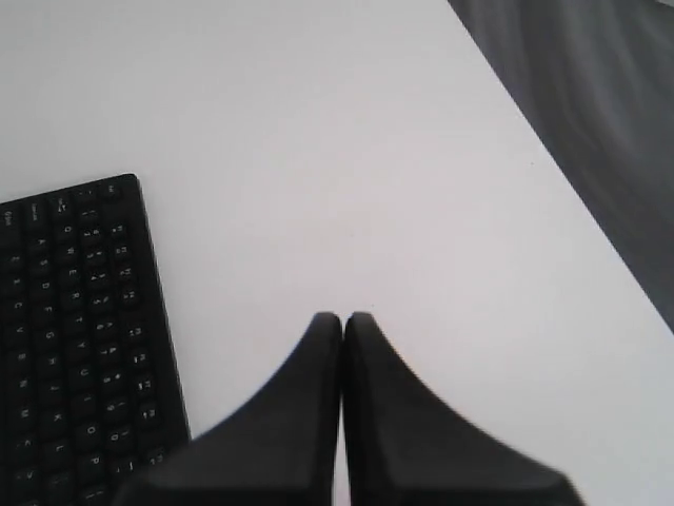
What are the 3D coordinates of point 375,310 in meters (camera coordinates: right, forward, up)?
(0.031, 0.416, -0.063)

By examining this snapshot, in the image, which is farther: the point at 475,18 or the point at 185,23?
the point at 475,18

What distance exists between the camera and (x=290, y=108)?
20.07 inches

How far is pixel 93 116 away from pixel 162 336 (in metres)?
0.236

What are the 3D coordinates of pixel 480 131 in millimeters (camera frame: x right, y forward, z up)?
(144, 519, 100)

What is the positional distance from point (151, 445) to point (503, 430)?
244 millimetres

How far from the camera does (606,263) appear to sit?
0.458 meters

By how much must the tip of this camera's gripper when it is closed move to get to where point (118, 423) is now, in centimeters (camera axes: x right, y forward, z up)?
(-14.3, 21.9, -9.0)

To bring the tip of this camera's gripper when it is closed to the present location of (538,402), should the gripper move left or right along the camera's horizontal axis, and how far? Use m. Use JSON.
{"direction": "right", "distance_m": 0.150}

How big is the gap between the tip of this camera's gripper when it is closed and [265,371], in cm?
28.0

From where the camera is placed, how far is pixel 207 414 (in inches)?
14.48

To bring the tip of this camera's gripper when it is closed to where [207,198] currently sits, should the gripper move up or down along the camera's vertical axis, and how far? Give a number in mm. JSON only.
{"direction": "up", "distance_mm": 62}

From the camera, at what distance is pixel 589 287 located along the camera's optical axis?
44.5 centimetres

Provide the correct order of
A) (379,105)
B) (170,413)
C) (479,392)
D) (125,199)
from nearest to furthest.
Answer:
(170,413) < (479,392) < (125,199) < (379,105)

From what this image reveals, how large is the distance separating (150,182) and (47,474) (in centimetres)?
23.4

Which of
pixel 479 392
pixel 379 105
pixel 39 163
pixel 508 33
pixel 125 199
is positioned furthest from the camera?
pixel 508 33

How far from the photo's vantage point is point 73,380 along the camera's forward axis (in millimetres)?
349

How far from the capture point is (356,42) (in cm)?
56.2

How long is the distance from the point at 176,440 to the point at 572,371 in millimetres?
296

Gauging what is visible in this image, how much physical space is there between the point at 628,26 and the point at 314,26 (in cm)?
64.0

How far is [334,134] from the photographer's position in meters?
0.500

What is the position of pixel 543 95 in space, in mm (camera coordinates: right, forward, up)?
(415, 1048, 273)

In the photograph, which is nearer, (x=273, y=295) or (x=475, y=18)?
(x=273, y=295)

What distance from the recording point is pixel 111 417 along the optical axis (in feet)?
1.115

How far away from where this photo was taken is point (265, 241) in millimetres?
437

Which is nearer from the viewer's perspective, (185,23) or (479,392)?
(479,392)

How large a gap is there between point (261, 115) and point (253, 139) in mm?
31
